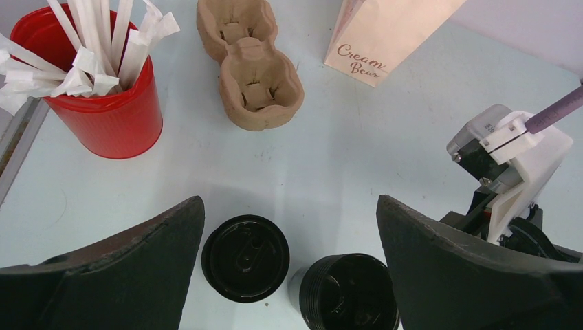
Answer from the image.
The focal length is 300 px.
<question>To bring the red cup toward the black lid, should the gripper drag it leftward in the image?
A) yes
B) no</question>
<answer>B) no</answer>
<question>Pick true or false: the brown pulp cup carrier is to the left of the red cup.
A) false
B) true</question>
<answer>A) false</answer>
<question>Lowering the maximum range of a depth filter until one of the brown pulp cup carrier or the red cup is dropped, which goes first?
A) the brown pulp cup carrier
B) the red cup</question>
<answer>A) the brown pulp cup carrier</answer>
<question>If this photo were printed on thin paper, held up to a light and viewed from the back, on which side would the paper bag at (383, 27) be: right or left?
A) right
B) left</question>
<answer>B) left</answer>
<question>To crop the black lid out of the photo while keeping the brown pulp cup carrier, which edge should you trim from: top or bottom?
A) top
B) bottom</question>
<answer>B) bottom</answer>
<question>If the red cup and the brown pulp cup carrier swapped places, would the red cup look bigger to the camera afterward?
A) yes
B) no</question>
<answer>B) no</answer>
